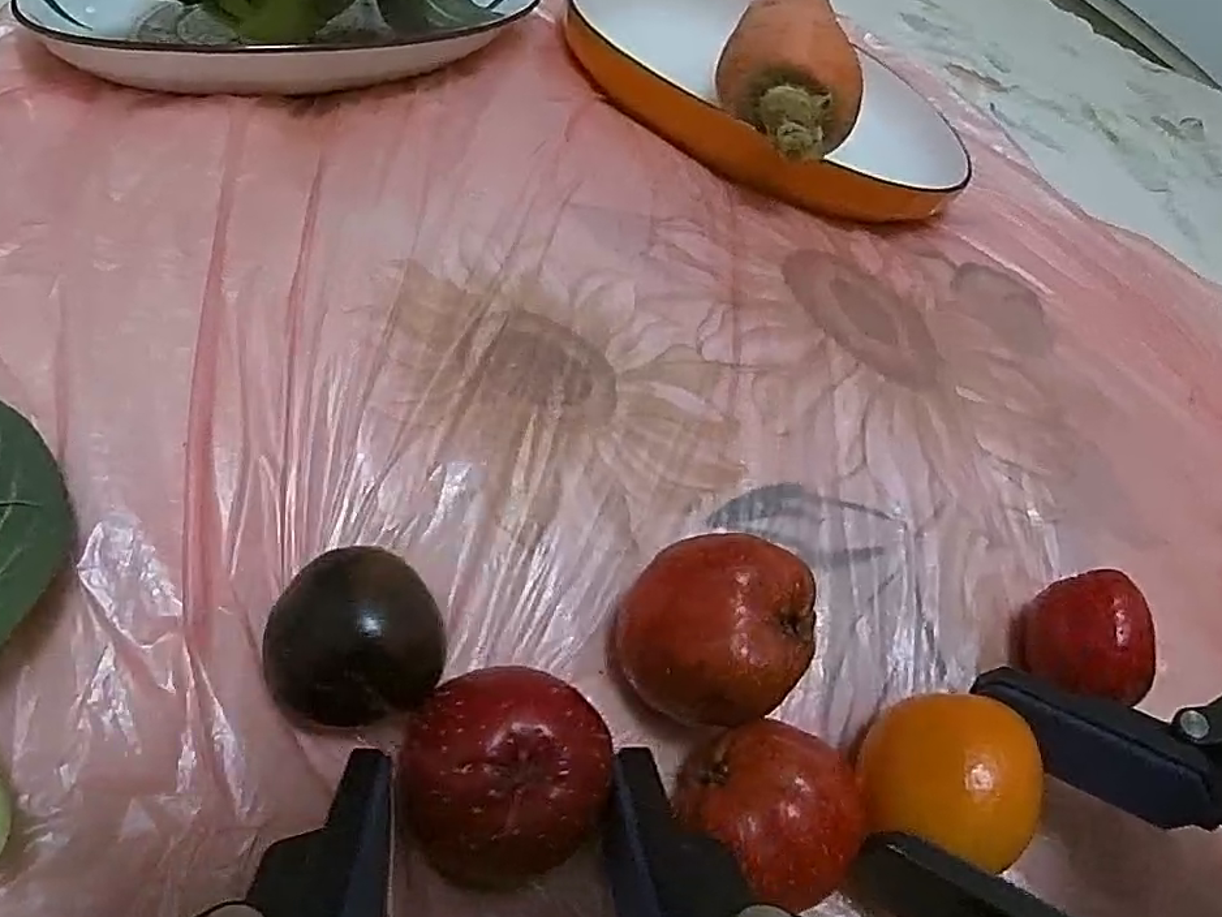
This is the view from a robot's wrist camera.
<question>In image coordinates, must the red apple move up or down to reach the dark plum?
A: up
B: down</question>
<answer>A</answer>
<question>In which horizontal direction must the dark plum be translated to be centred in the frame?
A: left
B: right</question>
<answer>B</answer>
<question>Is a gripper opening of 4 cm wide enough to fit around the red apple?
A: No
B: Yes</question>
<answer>B</answer>
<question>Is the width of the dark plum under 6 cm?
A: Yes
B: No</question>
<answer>A</answer>
